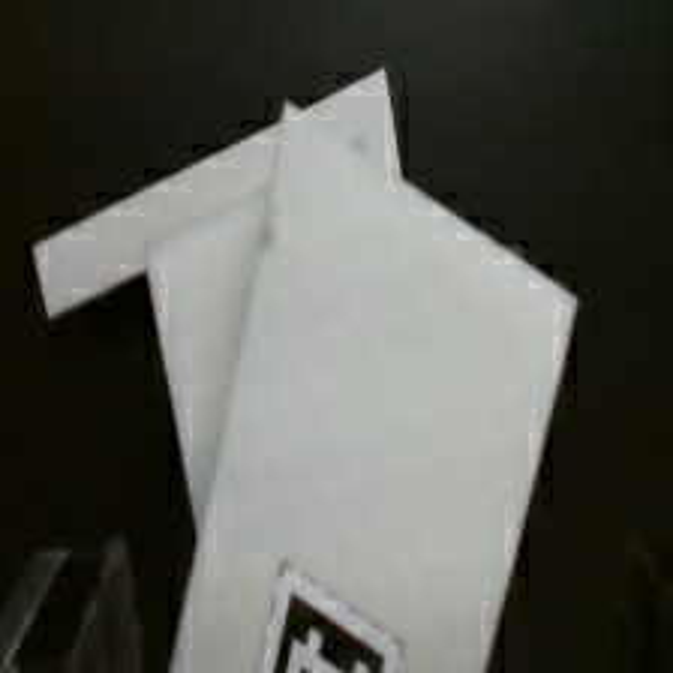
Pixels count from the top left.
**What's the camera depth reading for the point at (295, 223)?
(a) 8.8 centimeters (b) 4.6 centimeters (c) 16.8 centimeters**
a

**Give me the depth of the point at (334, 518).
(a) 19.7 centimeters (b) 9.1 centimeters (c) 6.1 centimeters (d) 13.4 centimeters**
b

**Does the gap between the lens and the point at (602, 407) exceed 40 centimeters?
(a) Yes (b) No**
b

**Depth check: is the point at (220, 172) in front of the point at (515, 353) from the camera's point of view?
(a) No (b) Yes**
a

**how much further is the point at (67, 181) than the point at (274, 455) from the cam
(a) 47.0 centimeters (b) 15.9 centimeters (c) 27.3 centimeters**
b

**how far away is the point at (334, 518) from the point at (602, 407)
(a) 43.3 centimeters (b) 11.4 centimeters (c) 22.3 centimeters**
c

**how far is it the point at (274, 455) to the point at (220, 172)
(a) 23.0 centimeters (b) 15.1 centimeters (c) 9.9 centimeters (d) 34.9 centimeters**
b

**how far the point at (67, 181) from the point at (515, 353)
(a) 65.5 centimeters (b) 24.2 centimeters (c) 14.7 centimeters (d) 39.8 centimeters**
b

